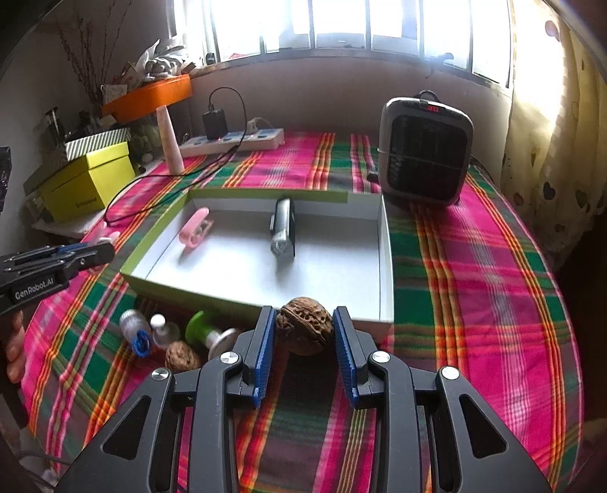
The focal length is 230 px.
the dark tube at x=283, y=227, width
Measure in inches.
Somewhere near 0.9 in.

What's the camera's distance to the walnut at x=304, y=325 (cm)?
Roughly 10.7 cm from the viewpoint.

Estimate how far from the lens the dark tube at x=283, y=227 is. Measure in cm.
Approximately 21.4 cm.

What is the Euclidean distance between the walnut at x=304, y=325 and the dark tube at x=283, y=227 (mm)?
Somewhere around 123 mm.

